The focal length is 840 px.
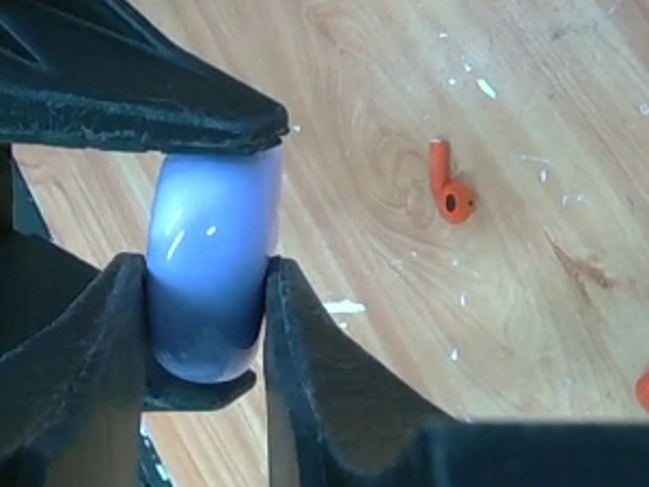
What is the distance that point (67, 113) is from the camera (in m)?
0.125

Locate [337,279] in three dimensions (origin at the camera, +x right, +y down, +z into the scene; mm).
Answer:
(5, 14, 344)

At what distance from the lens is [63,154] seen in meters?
0.398

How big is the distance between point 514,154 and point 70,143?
8.45 inches

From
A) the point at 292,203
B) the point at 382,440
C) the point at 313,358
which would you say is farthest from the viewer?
the point at 292,203

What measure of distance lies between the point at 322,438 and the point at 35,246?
13.6cm

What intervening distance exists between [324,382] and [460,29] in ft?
0.817

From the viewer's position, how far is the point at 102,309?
11.6 centimetres

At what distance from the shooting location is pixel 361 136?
0.335m

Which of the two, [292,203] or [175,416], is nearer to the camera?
[292,203]

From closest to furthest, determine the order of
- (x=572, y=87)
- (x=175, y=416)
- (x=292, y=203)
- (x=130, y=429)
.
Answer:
(x=130, y=429) → (x=572, y=87) → (x=292, y=203) → (x=175, y=416)

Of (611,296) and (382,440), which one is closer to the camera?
(382,440)

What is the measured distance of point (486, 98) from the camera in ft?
1.031

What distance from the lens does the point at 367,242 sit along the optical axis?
33.7 cm

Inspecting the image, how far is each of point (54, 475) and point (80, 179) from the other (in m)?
0.339

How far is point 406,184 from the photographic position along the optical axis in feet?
1.080

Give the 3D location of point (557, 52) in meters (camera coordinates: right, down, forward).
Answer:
(0.083, -0.068, 0.303)

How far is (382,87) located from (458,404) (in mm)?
124

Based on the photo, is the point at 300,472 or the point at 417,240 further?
the point at 417,240

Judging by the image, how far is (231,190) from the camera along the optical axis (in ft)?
0.439

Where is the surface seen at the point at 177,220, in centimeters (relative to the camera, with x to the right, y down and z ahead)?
(-2.3, -0.4, 13.2)

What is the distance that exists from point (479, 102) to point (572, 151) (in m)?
0.038

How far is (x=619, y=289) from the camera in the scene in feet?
0.987
